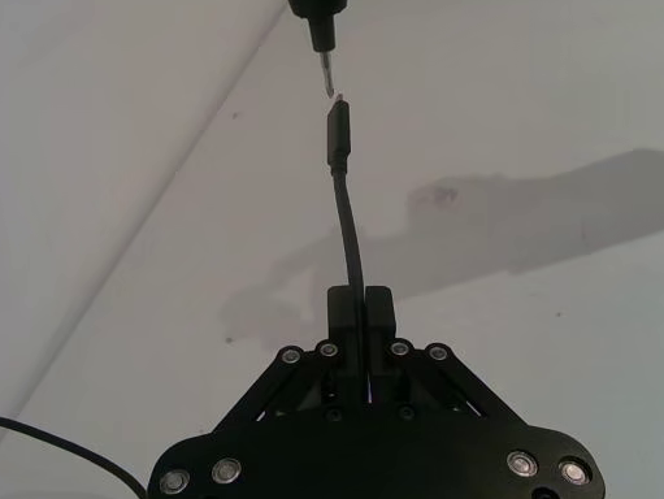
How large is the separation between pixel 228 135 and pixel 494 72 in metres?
0.262

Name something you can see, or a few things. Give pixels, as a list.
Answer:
- plug (338, 137)

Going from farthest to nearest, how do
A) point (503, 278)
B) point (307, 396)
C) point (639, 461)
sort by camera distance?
point (503, 278), point (639, 461), point (307, 396)

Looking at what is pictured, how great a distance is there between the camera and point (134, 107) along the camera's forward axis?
45.4cm

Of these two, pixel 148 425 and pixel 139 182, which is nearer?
pixel 148 425

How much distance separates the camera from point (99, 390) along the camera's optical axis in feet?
1.144

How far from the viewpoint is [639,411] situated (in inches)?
9.35

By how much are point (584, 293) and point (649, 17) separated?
0.322 meters

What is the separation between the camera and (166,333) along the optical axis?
0.363 metres

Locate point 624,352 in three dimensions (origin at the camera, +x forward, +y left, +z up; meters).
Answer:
(0.257, -0.149, -0.053)

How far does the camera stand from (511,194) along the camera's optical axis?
1.152 feet

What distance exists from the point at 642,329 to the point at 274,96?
0.409 metres

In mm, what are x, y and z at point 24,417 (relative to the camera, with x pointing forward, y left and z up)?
(355, 212, -116)

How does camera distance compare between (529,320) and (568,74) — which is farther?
(568,74)

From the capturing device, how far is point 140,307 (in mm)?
390

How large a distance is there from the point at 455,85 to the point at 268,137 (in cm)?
18.1

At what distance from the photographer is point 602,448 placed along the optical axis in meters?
0.232

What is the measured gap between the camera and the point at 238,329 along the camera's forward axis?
343mm
